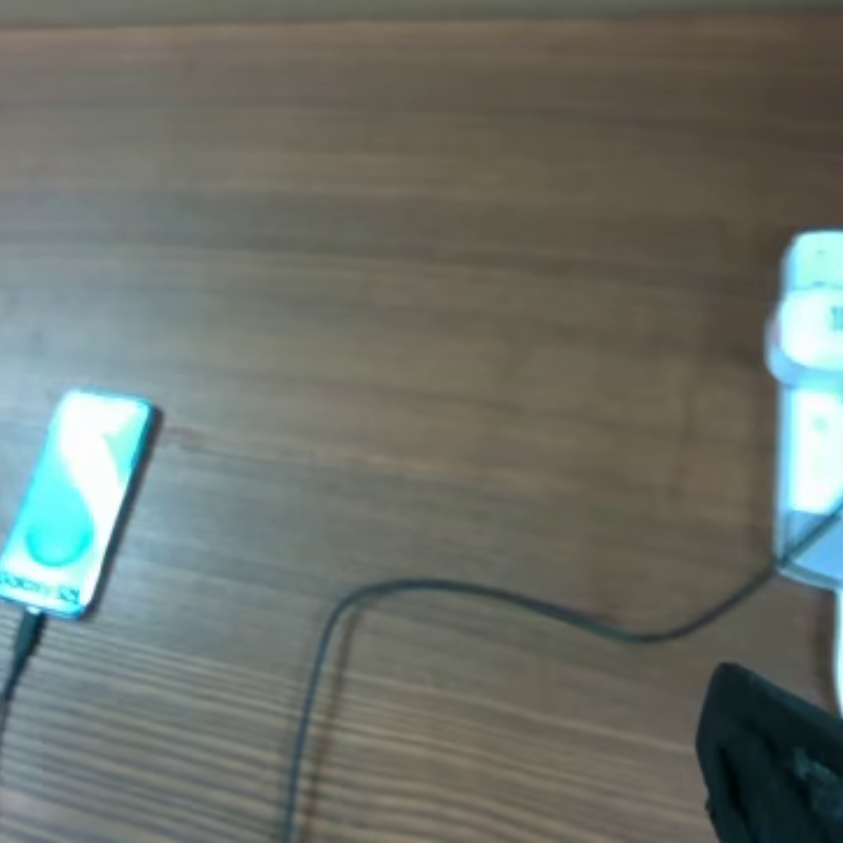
The physical length of the phone at pixel <73, 511> comes to roughly fourteen centimetres.
